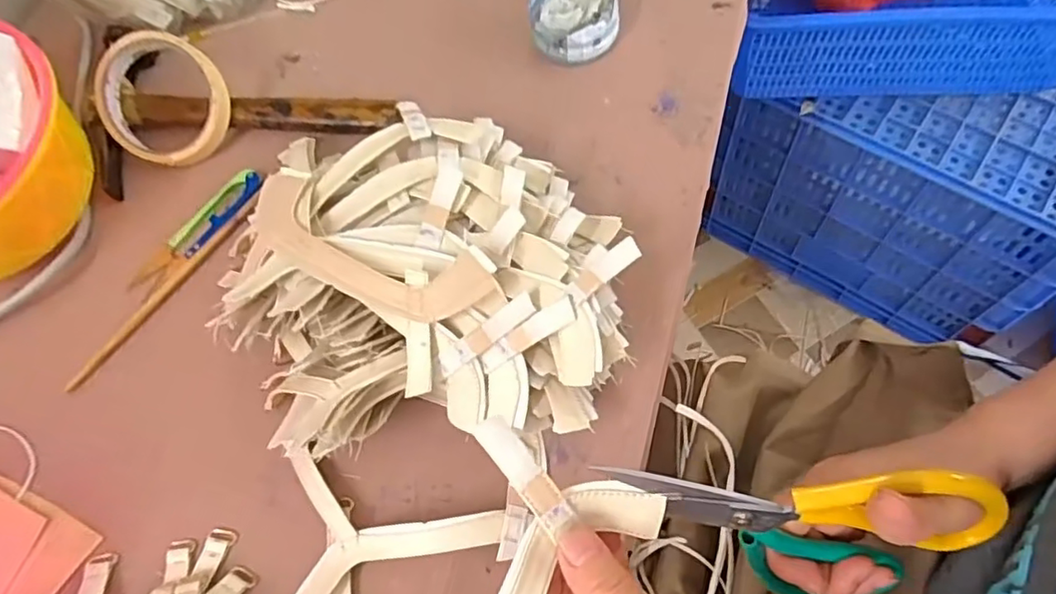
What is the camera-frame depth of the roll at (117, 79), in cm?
45.8
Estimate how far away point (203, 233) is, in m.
0.441
